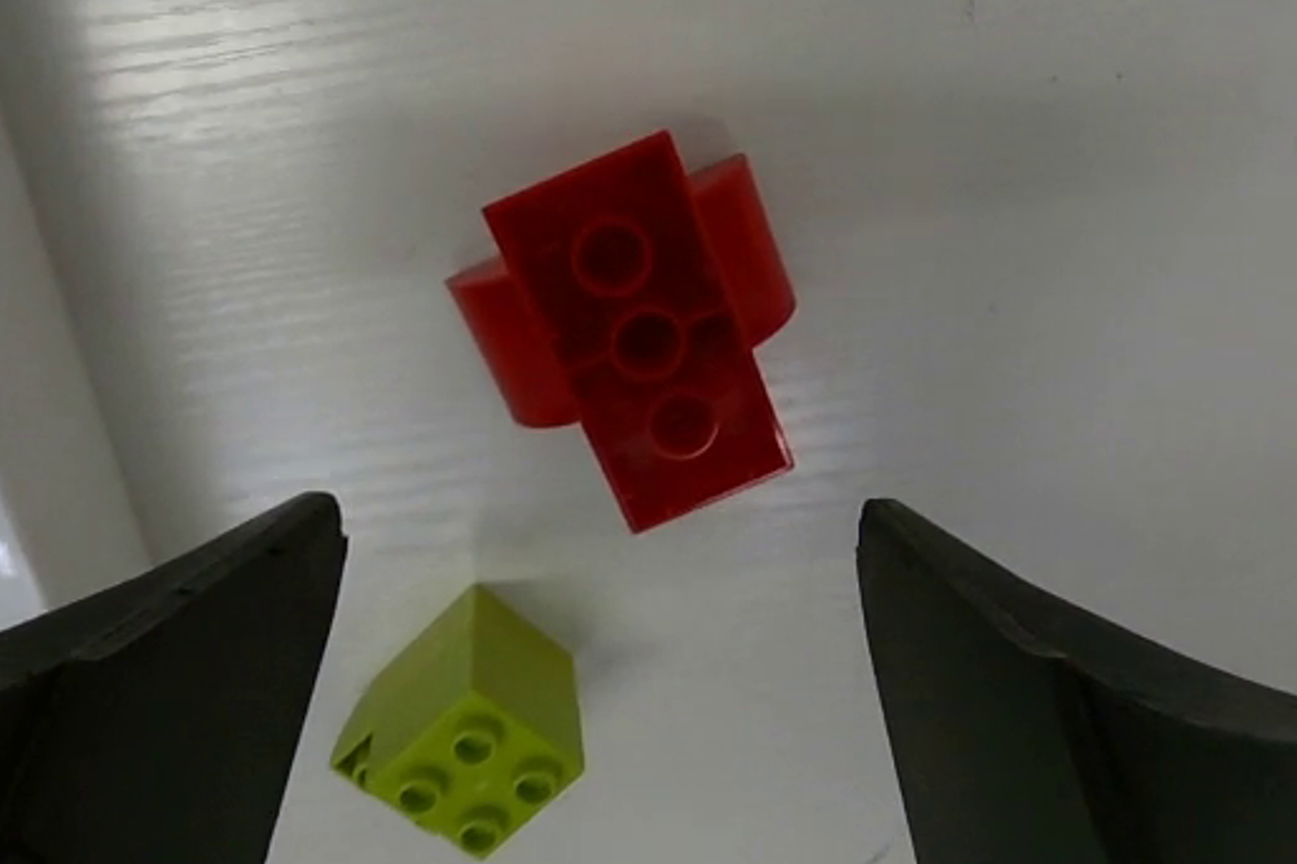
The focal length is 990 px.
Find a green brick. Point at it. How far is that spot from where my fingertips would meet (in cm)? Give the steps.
Where the fingertips would meet: at (595, 518), depth ≈ 14.9 cm
Green brick: at (464, 739), depth ≈ 19.2 cm
Ahead = object depth - fingertip depth = 19.2 - 14.9 = 4.3 cm
Right of the fingertips ≈ -2.7 cm
Down from the fingertips ≈ 4.9 cm
Total distance = sqrt(ahead^2 + right^2 + down^2) = sqrt(4.3^2 + (-2.7)^2 + 4.9^2) = 7.1 cm
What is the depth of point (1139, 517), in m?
0.238
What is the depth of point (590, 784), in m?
0.247
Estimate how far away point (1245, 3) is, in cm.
19.5
